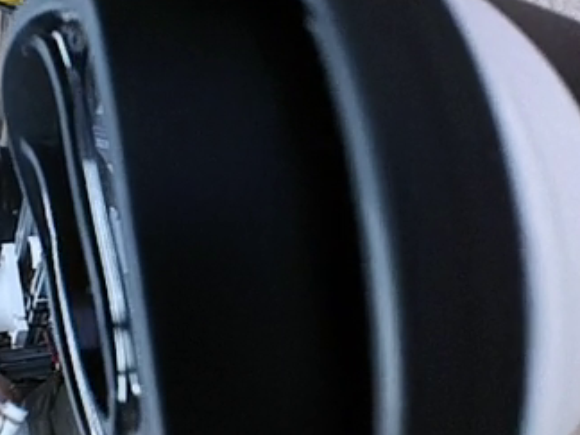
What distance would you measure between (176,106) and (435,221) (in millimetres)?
19

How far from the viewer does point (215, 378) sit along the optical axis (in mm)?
41

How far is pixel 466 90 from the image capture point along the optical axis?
4.2 cm

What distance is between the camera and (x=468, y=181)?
40 mm

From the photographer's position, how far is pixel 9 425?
2.926ft

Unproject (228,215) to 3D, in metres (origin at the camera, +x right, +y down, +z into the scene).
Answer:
(-0.004, 0.000, 0.041)

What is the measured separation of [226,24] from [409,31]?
0.044 feet

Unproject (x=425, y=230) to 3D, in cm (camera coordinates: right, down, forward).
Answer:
(0.9, 0.1, 3.9)

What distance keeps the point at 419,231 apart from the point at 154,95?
0.066 feet

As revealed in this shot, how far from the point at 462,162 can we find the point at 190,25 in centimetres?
2.2

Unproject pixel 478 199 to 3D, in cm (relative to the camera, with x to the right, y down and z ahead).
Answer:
(1.3, -0.1, 4.0)

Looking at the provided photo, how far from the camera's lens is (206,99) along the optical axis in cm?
4.2

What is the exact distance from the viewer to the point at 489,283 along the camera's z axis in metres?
0.040

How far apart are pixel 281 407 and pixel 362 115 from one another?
0.069ft

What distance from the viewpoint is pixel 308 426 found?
0.043m

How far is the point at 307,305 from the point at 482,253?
0.041 feet

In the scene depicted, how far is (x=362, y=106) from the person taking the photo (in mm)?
39

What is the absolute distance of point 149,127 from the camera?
1.60 inches
